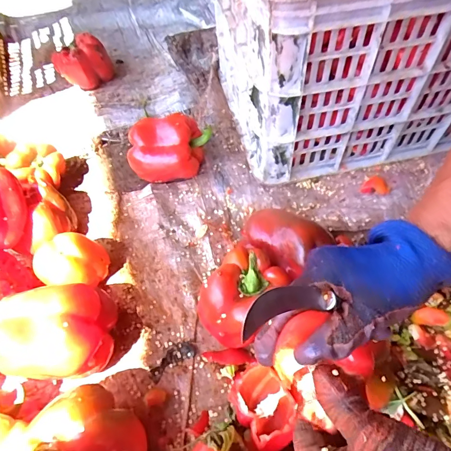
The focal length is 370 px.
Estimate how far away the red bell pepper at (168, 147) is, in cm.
58.2
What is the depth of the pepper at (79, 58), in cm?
74.5
